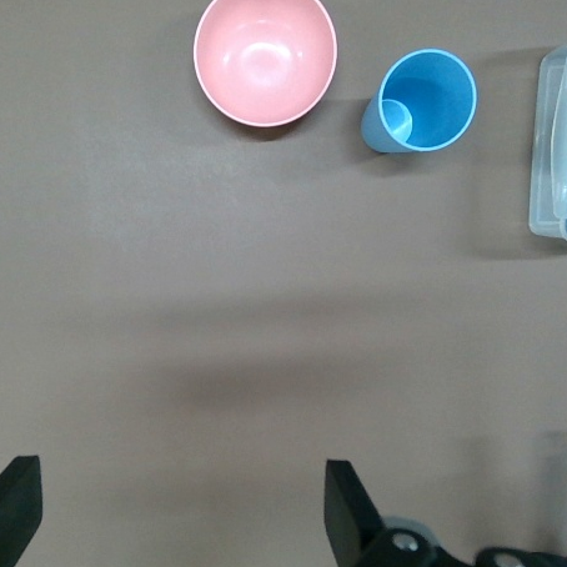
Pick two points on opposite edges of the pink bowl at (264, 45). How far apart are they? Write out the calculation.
True size ~ 13.3 cm
Edges: (194, 59), (335, 59)
Size in pixels = 335 - 194 = 141 px
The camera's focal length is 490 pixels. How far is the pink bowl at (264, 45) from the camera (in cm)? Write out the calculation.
Distance = focal length * true size / size in pixels = 490 * 13.3 / 141 = 46.2 cm
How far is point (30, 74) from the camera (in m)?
0.510
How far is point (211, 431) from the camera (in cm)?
56.1
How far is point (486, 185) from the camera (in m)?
0.518
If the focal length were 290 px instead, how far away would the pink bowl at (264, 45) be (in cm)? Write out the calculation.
Distance = focal length * true size / size in pixels = 290 * 13.3 / 141 = 27.4 cm
